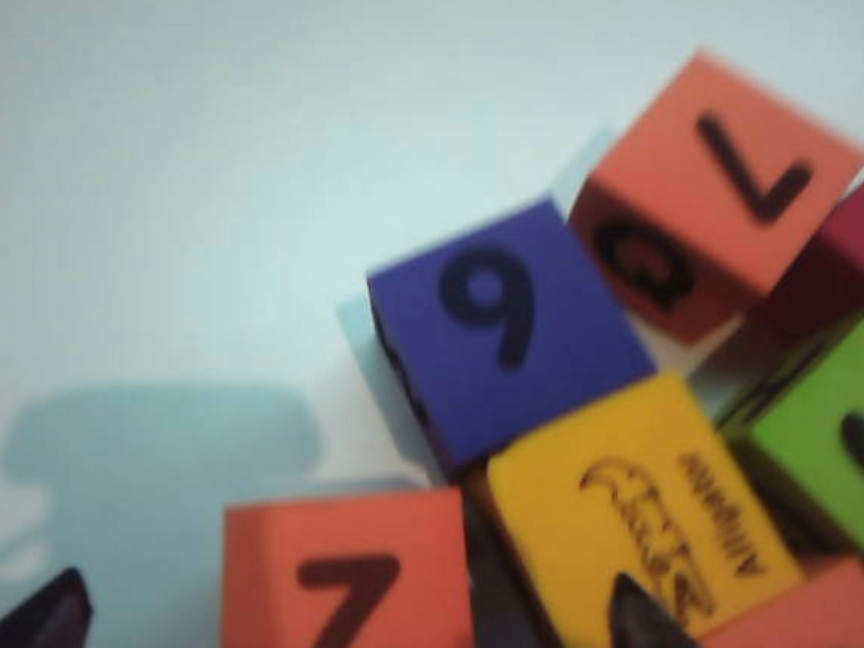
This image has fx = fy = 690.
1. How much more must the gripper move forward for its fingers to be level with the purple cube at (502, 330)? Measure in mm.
73mm.
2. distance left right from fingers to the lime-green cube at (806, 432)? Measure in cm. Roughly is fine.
9cm to the right.
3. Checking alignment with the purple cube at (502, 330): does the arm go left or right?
Right.
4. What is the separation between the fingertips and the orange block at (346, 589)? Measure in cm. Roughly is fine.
5cm.
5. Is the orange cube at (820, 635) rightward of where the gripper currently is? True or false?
True.
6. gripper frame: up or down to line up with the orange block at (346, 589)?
Down.
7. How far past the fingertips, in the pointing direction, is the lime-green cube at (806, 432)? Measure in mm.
56mm.
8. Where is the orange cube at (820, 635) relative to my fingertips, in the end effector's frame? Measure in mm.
89mm to the right, 40mm down and 25mm forward.
